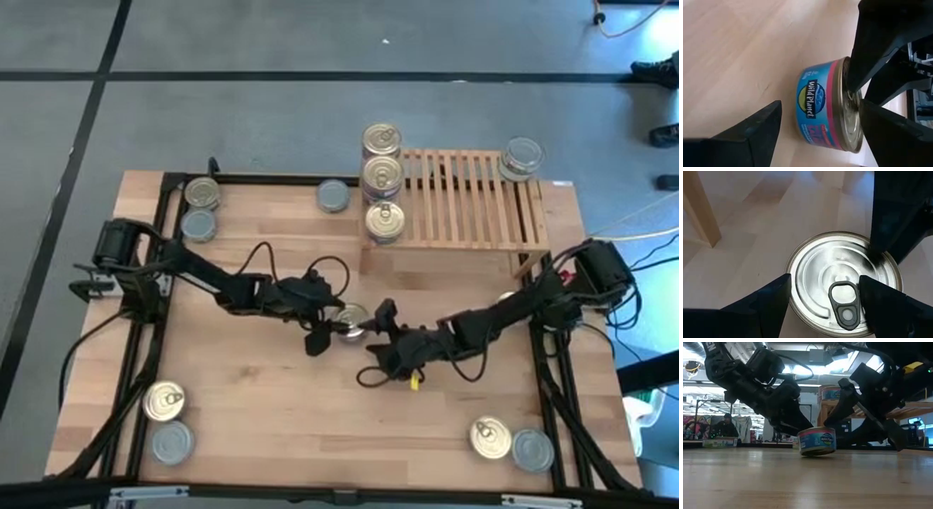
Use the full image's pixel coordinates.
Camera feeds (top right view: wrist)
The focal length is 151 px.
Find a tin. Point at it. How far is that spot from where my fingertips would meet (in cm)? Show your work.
Where the fingertips would meet: at (817, 108), depth: about 10.9 cm
Tin: at (831, 104), depth: about 12.2 cm
Ahead = object depth - fingertip depth = 12.2 - 10.9 = 1.3 cm
Right of the fingertips: about 1.3 cm
Down from the fingertips: about -0.1 cm
Total distance = sqrt(ahead^2 + right^2 + down^2) = sqrt(1.3^2 + 1.3^2 + (-0.1)^2) = 1.8 cm
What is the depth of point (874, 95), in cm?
18.6
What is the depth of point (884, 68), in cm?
19.3
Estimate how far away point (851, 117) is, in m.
0.14
